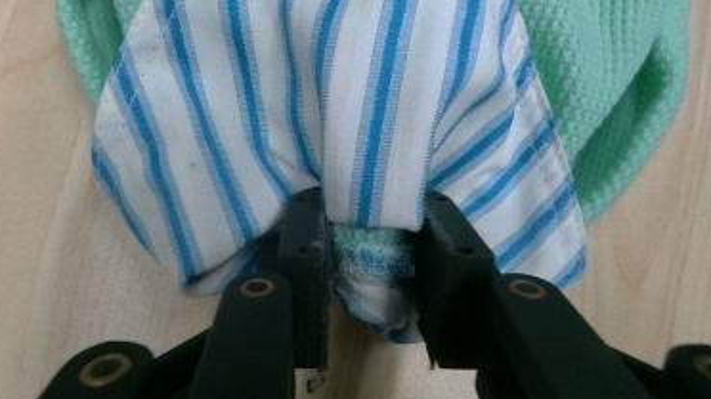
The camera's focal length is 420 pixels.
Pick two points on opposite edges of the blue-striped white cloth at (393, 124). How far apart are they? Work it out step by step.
True size ~ 9.5 cm
Edges: (95, 133), (554, 120)
Size in pixels = sqrt((554 - 95)**2 + (133 - 120)**2) = 459 px
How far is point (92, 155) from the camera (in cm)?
8.4
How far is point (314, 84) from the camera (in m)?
0.083
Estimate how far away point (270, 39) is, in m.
0.084
